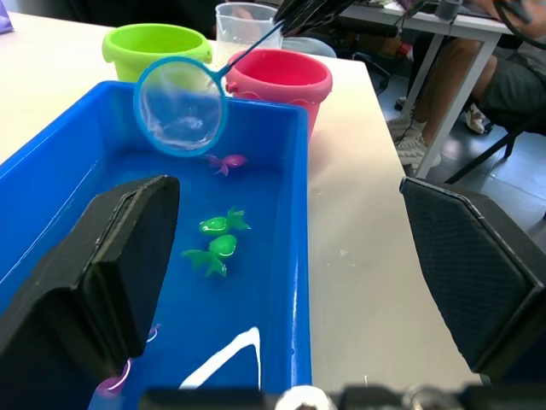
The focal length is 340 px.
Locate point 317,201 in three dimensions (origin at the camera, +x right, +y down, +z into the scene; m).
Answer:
(0.046, -0.005, 0.328)

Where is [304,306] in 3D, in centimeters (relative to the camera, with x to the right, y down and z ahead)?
(1.6, 4.8, 16.2)

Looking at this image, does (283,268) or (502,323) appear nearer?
(502,323)

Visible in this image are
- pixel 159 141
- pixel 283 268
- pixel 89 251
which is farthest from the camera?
pixel 159 141

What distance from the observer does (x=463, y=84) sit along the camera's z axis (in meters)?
1.180

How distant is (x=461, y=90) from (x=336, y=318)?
1261 mm

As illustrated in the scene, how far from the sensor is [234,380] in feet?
0.618

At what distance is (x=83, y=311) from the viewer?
0.056 metres

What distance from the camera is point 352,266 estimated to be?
10.79 inches

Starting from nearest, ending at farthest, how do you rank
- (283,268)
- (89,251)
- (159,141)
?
(89,251), (283,268), (159,141)

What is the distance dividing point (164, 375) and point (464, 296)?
0.172 metres

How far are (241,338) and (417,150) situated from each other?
149.5 cm

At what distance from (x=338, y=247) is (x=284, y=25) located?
228 millimetres

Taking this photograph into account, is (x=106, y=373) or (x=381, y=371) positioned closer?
(x=106, y=373)

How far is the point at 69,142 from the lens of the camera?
10.05 inches

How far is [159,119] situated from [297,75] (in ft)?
0.619

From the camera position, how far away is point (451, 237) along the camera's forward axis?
7.4 centimetres

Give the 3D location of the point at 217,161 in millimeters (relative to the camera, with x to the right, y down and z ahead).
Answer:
(-51, -44, 327)

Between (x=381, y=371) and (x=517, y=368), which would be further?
(x=381, y=371)

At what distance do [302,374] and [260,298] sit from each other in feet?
0.306

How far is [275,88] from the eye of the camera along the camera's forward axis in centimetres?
30.7

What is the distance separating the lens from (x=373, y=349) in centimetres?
22.0

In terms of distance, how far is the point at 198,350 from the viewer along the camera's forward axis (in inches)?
7.85
